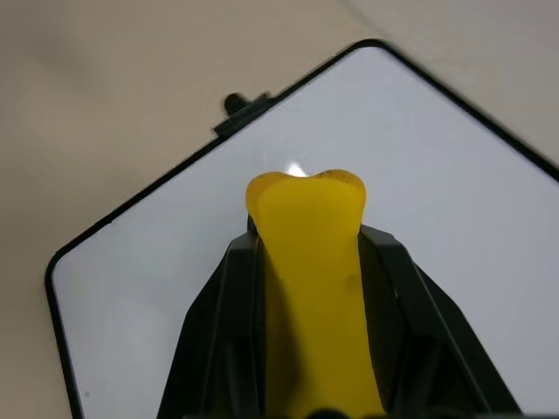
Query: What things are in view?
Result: A yellow object, black gripper parts, a white panel with a black rim, a small black piece on that rim, and a beige surface.
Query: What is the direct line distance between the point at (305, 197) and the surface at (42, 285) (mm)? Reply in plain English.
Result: Measured point to point, the point at (305, 197) and the surface at (42, 285) are 147 mm apart.
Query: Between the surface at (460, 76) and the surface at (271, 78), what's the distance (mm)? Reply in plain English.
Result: The distance from the surface at (460, 76) to the surface at (271, 78) is 88 mm.
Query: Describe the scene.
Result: A smooth yellow piece sits between black gripper parts in the foreground. Behind it is a flat white panel with rounded corners and a black rim, with a small black piece attached to one edge. The panel lies on a plain beige surface that looks slightly blurry.
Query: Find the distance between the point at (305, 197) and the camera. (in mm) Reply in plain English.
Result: The distance from the camera to the point at (305, 197) is 95 mm.
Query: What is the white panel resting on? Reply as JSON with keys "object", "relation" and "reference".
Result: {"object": "white panel", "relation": "on", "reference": "beige surface"}
